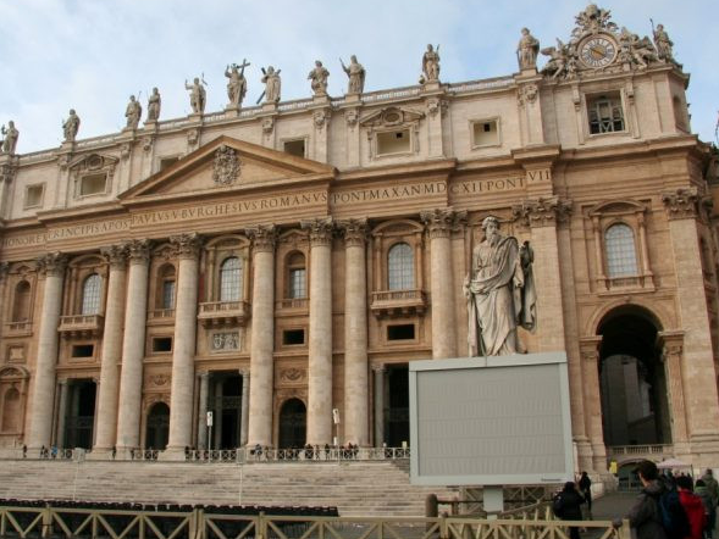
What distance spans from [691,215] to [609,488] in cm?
1300

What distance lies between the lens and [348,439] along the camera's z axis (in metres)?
38.1

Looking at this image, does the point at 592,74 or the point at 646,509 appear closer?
the point at 646,509

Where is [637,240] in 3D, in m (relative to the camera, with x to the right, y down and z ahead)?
(13.11, -1.36, 38.72)

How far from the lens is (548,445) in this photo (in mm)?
12009

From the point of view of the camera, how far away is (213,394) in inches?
1699

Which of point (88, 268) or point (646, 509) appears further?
point (88, 268)

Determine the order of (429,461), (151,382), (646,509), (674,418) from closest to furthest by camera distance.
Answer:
(646,509) → (429,461) → (674,418) → (151,382)

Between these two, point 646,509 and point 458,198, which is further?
point 458,198

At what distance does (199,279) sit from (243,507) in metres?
22.9

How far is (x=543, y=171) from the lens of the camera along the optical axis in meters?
39.6

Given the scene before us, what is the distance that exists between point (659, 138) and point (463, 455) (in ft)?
101

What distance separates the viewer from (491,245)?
15.3 meters

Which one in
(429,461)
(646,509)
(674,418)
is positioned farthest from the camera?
(674,418)

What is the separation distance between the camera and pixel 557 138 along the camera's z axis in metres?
40.8

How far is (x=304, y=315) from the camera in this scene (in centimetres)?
4146

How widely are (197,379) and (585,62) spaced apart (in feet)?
85.0

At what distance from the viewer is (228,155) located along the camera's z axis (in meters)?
43.9

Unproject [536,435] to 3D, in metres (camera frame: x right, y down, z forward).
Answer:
(2.61, 2.45, 12.12)

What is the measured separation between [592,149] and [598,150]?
29 cm

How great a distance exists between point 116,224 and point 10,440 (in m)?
13.6

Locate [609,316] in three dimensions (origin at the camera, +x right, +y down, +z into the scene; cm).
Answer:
(1180, 221, 3882)

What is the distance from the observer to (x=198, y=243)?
1708 inches
